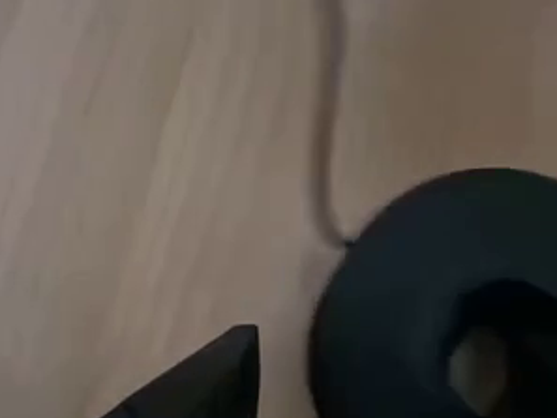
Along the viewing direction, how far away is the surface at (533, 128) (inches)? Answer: 6.0 in
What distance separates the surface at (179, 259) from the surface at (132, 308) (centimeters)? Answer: 1.5 cm
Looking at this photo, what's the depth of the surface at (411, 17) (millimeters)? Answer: 160 mm
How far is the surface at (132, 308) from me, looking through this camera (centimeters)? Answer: 13.8 cm
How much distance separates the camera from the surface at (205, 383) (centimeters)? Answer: 8.1 cm
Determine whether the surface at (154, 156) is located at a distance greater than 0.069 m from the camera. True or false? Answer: true
